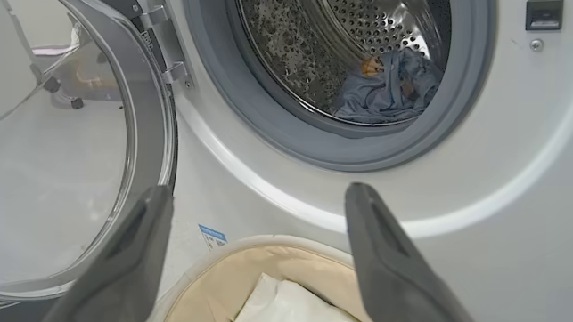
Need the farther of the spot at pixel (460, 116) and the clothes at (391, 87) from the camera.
clothes at (391, 87)
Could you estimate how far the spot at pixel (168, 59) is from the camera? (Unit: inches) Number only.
22.2
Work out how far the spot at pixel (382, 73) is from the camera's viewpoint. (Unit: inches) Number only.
22.1
